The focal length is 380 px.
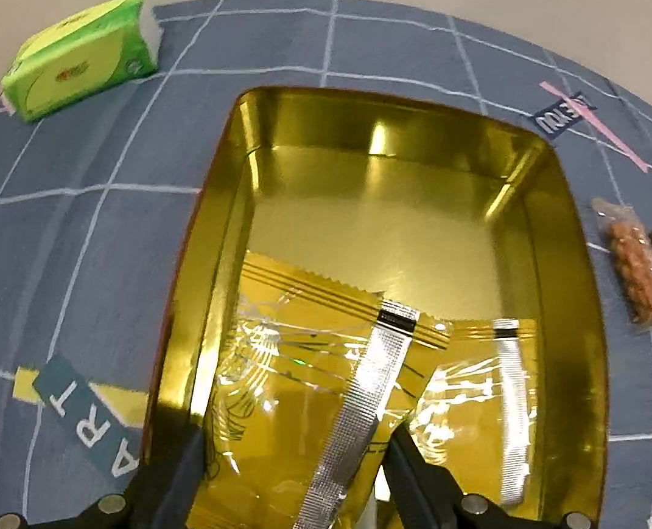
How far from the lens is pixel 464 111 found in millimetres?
183

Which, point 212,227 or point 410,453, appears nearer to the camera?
point 410,453

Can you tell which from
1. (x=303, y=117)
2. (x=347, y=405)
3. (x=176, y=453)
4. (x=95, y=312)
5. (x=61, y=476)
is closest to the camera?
(x=176, y=453)

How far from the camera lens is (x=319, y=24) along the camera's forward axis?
1.018ft

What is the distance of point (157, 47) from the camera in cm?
27.7

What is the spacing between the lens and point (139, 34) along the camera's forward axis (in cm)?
23.0

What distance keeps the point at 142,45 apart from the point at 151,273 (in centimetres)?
20.3

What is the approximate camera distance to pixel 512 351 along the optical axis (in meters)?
0.149

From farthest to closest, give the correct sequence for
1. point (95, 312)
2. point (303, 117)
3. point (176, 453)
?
point (303, 117)
point (95, 312)
point (176, 453)

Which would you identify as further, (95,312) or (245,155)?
(245,155)

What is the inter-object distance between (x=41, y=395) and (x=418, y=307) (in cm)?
20.2

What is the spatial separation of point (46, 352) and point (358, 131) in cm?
21.3

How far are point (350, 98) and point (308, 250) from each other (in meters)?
0.085

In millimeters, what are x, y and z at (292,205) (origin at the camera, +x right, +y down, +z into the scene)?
(-18, -32, 203)

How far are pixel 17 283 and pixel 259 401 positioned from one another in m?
0.188

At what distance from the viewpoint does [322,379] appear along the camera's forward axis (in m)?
0.109

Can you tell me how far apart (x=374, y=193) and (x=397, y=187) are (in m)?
0.015

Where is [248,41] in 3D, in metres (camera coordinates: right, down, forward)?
(-0.063, -0.205, 0.291)

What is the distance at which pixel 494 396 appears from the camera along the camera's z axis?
0.136 m

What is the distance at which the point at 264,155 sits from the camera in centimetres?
21.7

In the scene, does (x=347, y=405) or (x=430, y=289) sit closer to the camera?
(x=347, y=405)

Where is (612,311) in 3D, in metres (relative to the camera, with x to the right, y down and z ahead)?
(0.188, 0.020, 0.191)

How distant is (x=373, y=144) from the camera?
214mm
